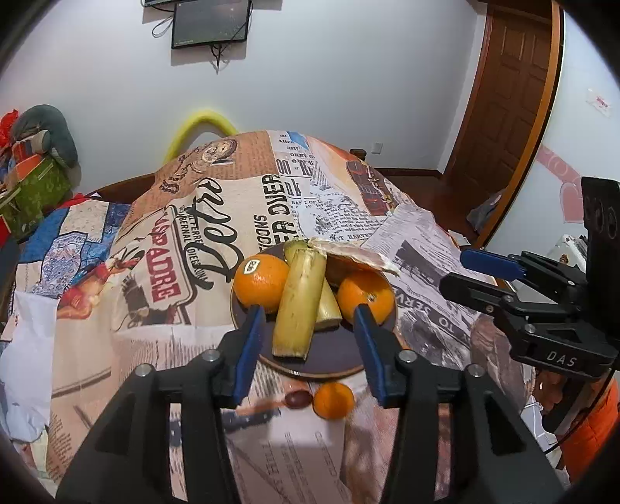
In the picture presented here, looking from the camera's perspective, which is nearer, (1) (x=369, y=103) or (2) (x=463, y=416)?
(2) (x=463, y=416)

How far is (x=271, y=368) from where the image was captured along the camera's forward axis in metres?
0.216

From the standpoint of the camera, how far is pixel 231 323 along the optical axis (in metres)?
0.244

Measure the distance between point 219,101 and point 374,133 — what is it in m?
1.119

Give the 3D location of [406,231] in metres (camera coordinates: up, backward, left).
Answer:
(0.034, -0.409, -0.174)

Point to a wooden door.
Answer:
(504, 97)

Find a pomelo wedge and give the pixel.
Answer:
(357,254)

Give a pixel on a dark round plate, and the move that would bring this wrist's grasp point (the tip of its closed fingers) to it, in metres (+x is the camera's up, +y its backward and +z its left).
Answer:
(329, 359), offset (-0.077, -0.096, -0.020)

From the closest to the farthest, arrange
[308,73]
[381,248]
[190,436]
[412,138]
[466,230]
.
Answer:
[190,436] < [381,248] < [308,73] < [466,230] < [412,138]

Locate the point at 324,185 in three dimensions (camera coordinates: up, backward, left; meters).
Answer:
(0.147, -0.528, -0.031)

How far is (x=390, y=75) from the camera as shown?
1270 millimetres

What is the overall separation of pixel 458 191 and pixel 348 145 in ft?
3.912

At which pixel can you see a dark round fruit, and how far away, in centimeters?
[298,398], 18.7 centimeters

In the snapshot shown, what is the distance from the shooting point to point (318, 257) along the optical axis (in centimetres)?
23.1

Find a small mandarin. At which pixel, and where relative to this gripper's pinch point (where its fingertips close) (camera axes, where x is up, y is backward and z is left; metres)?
(334, 399), offset (-0.095, -0.046, -0.021)

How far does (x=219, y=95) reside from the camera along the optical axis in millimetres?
1058

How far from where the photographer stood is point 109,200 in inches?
25.26

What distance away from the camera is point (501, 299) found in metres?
0.102

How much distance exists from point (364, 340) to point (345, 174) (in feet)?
1.766

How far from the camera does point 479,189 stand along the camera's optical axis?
167.7 centimetres

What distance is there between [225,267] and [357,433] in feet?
0.834

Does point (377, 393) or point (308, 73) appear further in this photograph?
point (308, 73)
